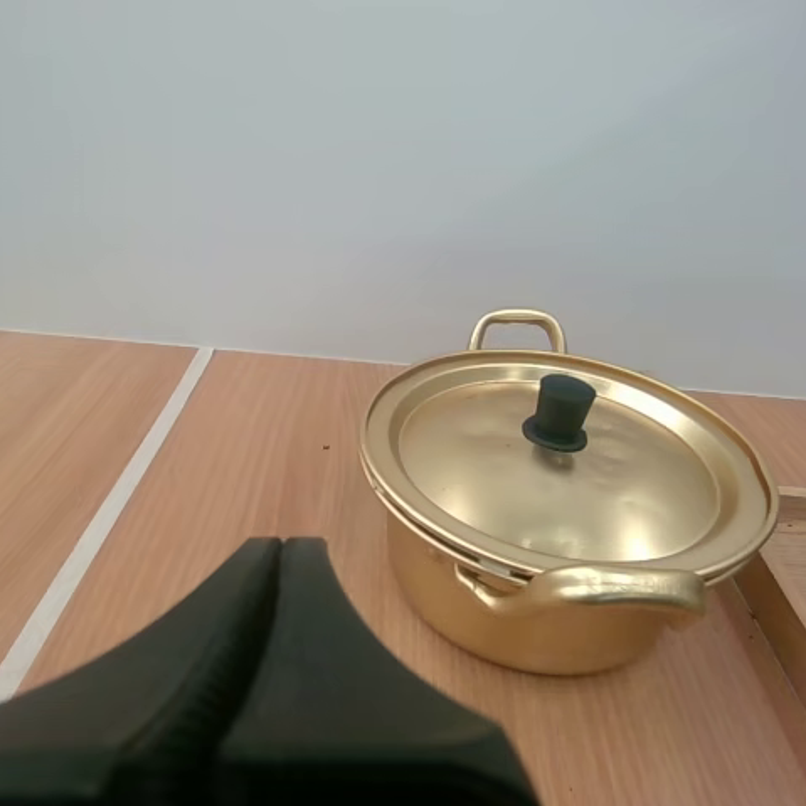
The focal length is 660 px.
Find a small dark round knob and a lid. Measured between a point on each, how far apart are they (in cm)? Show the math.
Small dark round knob: at (554, 428), depth ≈ 27.3 cm
Lid: at (609, 466), depth ≈ 26.5 cm
Difference in the image plane ≈ 2.6 cm
Depth difference = 27.3 - 26.5 = 0.8 cm
Total distance = √(difference in the image plane² + depth difference²) = √(2.6² + 0.8²) = 2.7 cm
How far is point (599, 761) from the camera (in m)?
0.237
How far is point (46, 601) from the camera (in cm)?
28.4
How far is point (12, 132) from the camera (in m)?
0.437
